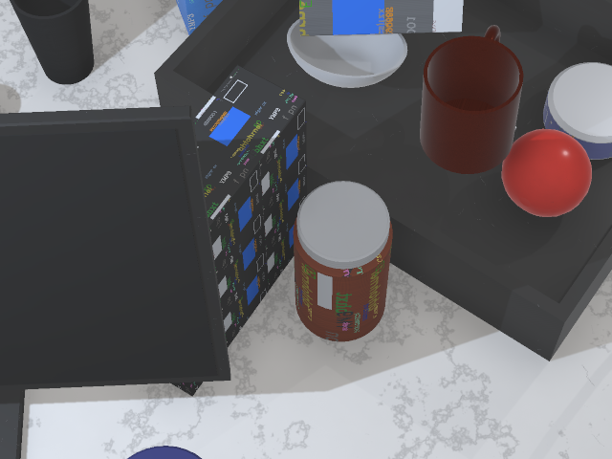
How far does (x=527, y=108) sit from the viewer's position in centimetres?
117.2

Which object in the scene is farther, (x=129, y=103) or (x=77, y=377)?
(x=129, y=103)

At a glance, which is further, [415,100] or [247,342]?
[415,100]

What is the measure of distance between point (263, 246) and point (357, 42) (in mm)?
247

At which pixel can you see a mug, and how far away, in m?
[470, 88], 1.101 m

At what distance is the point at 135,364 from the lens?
922 mm

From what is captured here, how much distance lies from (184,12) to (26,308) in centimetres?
44.8

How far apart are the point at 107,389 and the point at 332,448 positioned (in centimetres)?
18.7

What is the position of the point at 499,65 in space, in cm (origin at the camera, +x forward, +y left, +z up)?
(106.0, -15.7, 13.3)

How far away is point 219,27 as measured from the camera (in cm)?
113.9

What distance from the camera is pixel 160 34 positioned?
121.8cm

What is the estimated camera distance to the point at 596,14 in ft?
3.810

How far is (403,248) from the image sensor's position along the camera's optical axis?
106.5cm

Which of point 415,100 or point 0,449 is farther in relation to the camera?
point 415,100

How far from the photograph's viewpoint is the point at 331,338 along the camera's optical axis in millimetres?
1055

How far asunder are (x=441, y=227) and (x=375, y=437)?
19.7 cm

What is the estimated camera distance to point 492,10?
1.226 metres

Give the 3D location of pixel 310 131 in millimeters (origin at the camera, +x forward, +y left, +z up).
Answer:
(1162, -4, 87)
